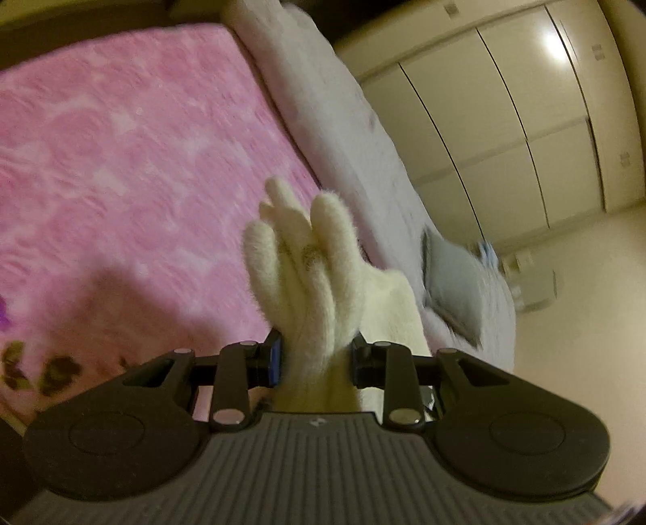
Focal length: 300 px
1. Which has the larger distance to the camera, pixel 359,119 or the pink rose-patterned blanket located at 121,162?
pixel 359,119
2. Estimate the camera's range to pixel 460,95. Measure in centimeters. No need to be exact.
159
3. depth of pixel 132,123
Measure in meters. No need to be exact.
0.39
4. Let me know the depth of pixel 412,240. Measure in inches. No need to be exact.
42
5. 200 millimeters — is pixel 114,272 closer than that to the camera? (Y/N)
N.
